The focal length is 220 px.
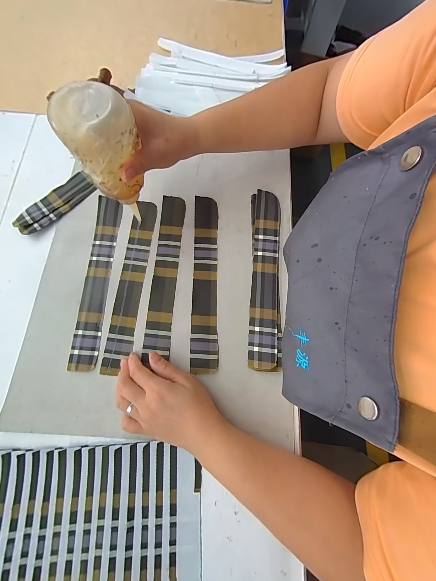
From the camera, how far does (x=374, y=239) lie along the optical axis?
0.156 m

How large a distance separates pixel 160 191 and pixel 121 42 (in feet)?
1.189

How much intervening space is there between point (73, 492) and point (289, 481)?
0.798 ft

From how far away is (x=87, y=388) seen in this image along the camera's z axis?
27.9cm

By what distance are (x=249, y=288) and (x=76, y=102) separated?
264 mm

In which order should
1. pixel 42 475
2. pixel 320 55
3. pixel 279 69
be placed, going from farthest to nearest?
pixel 320 55 → pixel 279 69 → pixel 42 475

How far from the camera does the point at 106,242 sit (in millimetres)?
333

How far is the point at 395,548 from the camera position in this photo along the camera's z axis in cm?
15.8

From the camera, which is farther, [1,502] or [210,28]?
[210,28]

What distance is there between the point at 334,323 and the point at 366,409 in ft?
0.213

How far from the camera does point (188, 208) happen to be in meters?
0.343

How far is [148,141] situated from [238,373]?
0.296 m

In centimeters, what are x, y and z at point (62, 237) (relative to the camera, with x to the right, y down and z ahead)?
(-23.8, -8.1, 33.1)

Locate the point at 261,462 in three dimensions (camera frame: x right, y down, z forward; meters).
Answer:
(0.047, 0.183, 0.229)

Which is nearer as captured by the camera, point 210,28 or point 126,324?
point 126,324

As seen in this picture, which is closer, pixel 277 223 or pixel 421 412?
pixel 421 412

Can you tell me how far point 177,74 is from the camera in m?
0.393

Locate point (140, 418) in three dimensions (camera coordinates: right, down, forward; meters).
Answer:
(-0.086, 0.142, 0.240)

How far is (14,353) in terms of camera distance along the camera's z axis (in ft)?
0.939

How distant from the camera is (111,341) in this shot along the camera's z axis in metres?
0.295

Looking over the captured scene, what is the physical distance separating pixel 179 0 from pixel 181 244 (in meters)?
0.583

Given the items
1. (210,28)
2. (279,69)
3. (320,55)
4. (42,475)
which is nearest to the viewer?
(42,475)

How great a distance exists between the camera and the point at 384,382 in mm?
147
